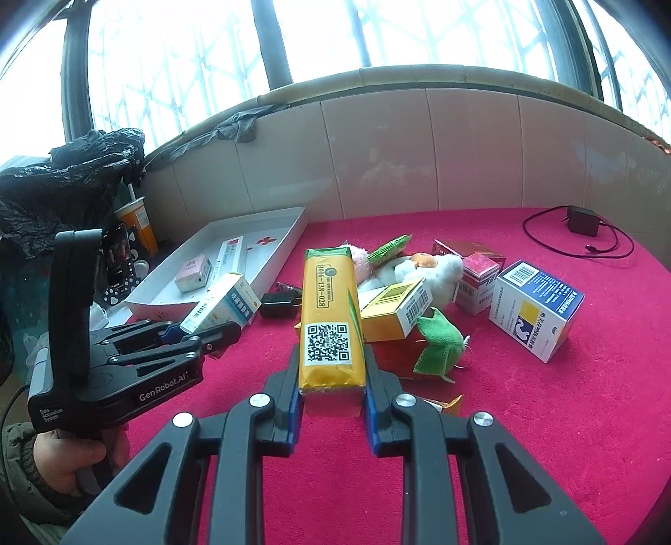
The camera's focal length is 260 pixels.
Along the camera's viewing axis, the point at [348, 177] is 18.7 inches out.
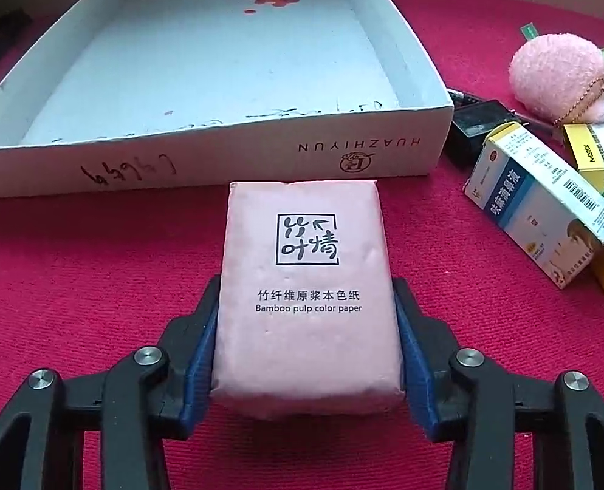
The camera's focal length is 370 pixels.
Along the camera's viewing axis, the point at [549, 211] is 4.9 inches out.
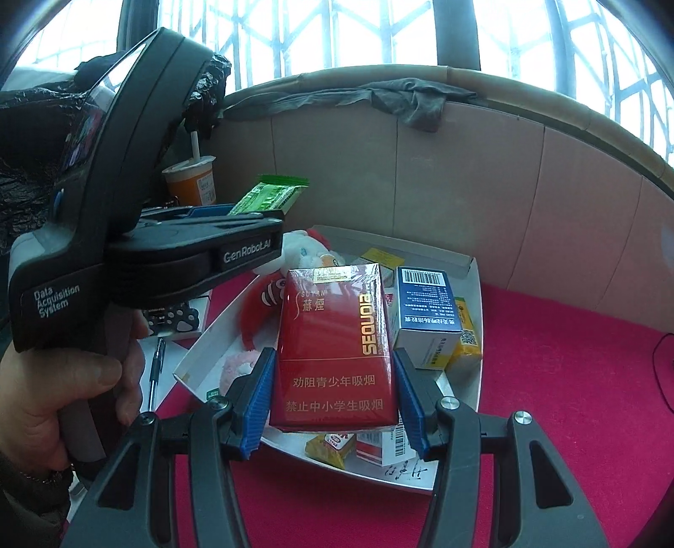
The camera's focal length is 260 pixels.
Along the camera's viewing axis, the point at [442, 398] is 3.0 inches out.
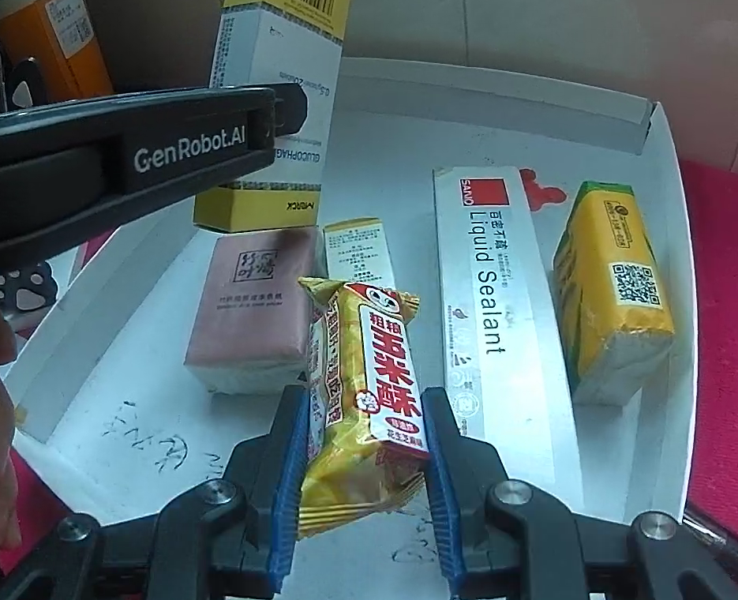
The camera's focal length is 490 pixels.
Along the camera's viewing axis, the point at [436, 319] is 8.3 inches out.
